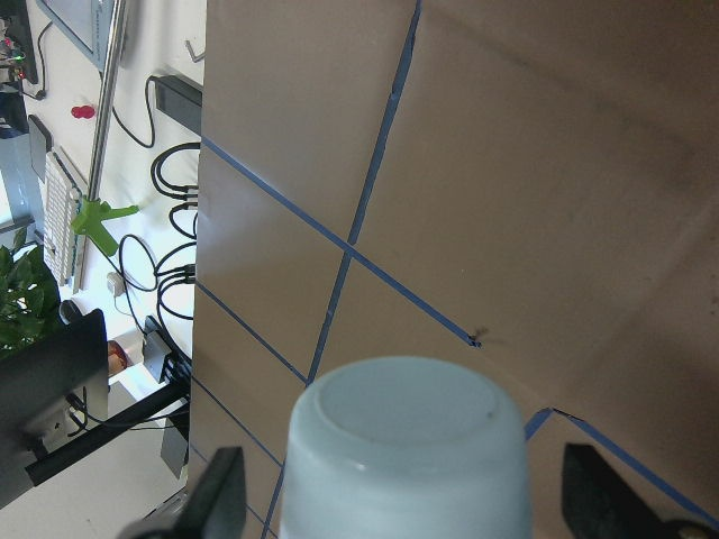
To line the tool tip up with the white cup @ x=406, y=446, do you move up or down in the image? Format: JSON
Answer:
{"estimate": "up"}
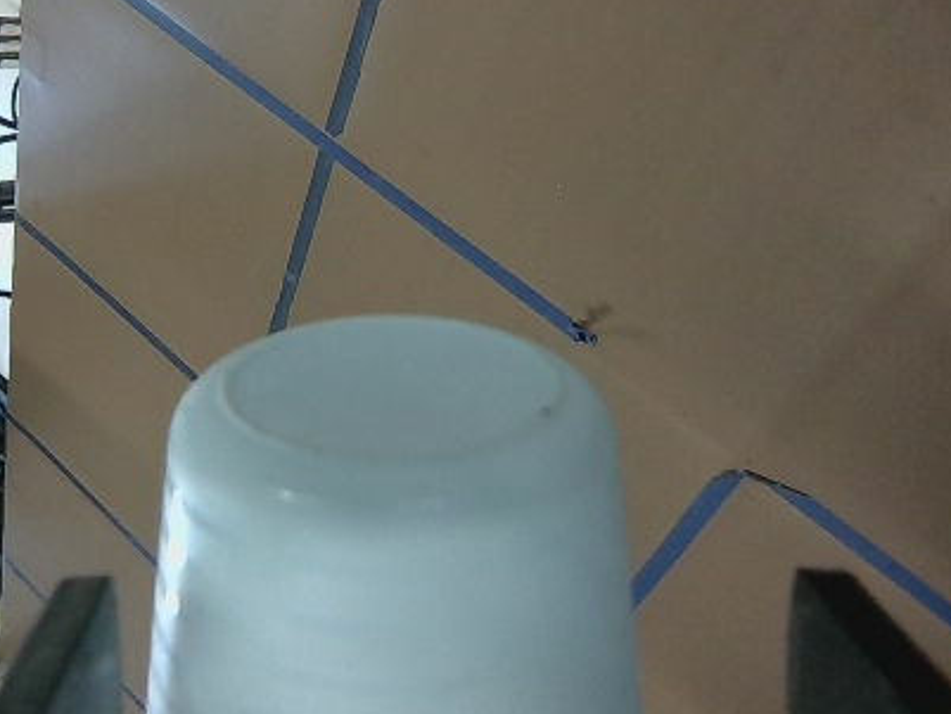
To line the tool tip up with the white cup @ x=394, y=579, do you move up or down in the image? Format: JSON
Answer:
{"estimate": "up"}
